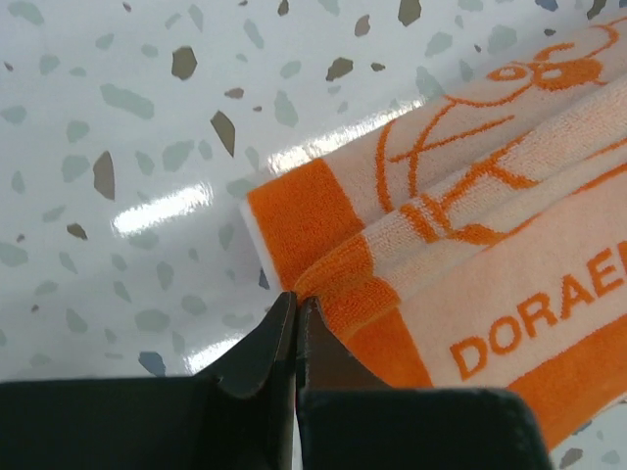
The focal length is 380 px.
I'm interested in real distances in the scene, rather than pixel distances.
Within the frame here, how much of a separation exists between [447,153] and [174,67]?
16.2 cm

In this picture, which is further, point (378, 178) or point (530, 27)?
point (530, 27)

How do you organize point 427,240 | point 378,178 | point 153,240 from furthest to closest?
point 153,240, point 378,178, point 427,240

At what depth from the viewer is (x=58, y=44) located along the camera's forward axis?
211mm

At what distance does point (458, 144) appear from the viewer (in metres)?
0.20

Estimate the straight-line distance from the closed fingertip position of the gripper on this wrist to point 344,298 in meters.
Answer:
0.02

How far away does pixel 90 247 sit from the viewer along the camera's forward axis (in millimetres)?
223

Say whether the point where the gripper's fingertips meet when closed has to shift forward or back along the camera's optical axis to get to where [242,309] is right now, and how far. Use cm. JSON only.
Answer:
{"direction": "forward", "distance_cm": 8.9}

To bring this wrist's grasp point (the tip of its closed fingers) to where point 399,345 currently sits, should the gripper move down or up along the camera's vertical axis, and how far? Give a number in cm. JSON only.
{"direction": "down", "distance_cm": 4.2}

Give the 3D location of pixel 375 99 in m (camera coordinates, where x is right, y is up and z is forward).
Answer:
(0.034, 0.086, 0.235)

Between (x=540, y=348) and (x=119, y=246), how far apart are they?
27.6cm

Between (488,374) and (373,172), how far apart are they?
15.5 cm

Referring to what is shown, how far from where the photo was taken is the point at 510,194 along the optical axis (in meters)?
0.15

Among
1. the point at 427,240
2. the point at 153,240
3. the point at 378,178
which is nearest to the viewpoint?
the point at 427,240

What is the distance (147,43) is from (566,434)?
1.198ft

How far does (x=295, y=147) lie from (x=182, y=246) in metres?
0.09

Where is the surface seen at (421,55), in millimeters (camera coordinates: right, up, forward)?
(63, 114, 235)

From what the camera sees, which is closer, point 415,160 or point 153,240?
point 415,160

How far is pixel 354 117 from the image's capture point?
23.4cm

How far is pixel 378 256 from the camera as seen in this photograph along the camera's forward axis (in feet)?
0.49

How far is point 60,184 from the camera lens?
0.22m

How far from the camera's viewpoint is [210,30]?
0.720ft

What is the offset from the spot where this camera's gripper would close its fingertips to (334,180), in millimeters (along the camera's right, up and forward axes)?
(16, 55, 58)

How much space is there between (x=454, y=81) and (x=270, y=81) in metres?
0.12

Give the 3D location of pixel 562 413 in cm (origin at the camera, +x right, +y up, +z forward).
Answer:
(16.4, -11.9, 25.5)

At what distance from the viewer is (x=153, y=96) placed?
219 mm
